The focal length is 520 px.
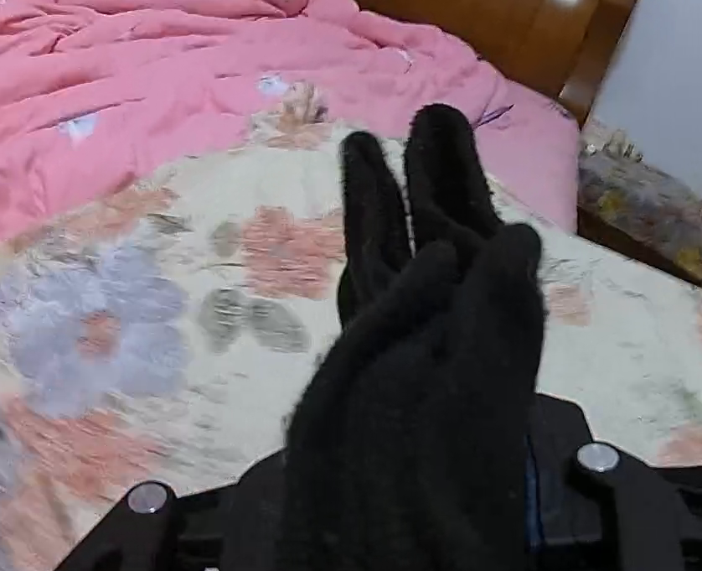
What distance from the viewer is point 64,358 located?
277 mm

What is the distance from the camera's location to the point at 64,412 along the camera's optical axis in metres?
0.255

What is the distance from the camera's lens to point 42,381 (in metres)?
0.260

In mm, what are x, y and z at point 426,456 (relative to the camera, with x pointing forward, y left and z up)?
(73, -10, -25)

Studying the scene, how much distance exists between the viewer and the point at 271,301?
1.208 ft

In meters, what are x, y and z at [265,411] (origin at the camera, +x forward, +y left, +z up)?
(0.297, 0.052, -0.074)

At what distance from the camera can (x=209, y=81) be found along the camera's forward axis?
71.9cm

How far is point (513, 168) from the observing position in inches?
37.54

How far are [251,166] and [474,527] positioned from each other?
45.3 cm

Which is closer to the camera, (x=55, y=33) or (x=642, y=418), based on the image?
(x=642, y=418)

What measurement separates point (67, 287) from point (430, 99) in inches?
33.86

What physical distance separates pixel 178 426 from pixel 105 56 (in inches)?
27.11

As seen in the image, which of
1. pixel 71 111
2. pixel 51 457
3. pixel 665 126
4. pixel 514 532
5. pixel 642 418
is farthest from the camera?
pixel 665 126

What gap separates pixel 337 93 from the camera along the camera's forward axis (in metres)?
0.840

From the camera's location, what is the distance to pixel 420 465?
7.2 cm

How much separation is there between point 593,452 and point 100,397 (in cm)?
27.1

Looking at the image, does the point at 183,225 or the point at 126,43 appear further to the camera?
the point at 126,43

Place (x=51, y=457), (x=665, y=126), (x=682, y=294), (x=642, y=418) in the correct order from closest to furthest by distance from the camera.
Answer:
(x=51, y=457), (x=642, y=418), (x=682, y=294), (x=665, y=126)

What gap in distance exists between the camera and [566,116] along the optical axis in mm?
1388

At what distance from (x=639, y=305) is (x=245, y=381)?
1.255 ft

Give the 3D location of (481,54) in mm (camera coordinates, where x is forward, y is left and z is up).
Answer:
(1496, -397, 737)

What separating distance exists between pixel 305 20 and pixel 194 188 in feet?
2.952
